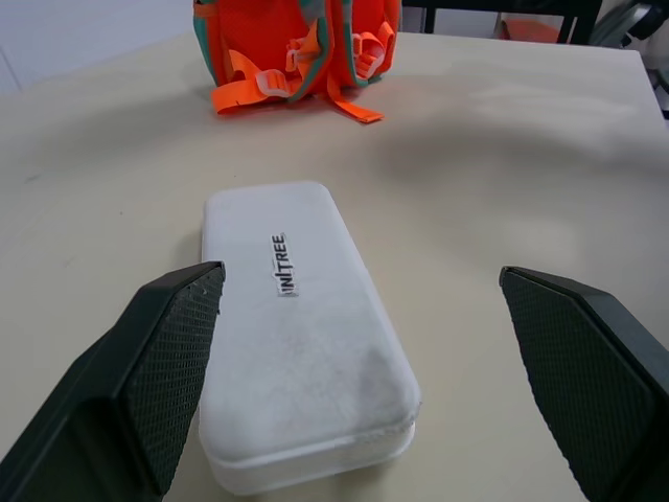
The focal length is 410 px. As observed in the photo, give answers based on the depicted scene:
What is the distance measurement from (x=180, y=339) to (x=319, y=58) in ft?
1.25

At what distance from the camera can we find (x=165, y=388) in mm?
68

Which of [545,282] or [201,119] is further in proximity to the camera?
[201,119]

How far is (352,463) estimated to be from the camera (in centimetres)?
12.8

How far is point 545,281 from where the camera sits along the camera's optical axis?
8.4cm

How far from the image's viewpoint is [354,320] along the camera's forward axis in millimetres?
149

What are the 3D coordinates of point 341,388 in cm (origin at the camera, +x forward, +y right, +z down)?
(12.8, 0.2, 4.2)

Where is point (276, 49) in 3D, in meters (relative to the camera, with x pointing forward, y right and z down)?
(0.408, -0.058, -0.202)

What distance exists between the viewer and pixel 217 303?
0.10 m

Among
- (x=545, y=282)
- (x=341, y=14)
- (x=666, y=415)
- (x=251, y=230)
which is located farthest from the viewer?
(x=341, y=14)

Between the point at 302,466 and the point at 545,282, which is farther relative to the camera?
the point at 302,466

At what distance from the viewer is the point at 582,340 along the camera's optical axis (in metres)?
0.07

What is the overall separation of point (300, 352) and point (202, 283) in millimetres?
60

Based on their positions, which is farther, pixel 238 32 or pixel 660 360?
pixel 238 32

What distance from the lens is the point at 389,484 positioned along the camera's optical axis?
0.13m

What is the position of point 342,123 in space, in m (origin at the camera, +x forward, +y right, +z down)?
(0.399, 0.008, -0.124)

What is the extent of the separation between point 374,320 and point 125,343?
9.8 centimetres

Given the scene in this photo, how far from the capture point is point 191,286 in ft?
0.27

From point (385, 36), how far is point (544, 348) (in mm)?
401

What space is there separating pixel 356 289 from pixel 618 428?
0.11m

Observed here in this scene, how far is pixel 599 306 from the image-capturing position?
0.07 meters

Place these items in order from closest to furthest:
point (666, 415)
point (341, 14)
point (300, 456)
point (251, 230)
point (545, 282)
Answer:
1. point (666, 415)
2. point (545, 282)
3. point (300, 456)
4. point (251, 230)
5. point (341, 14)
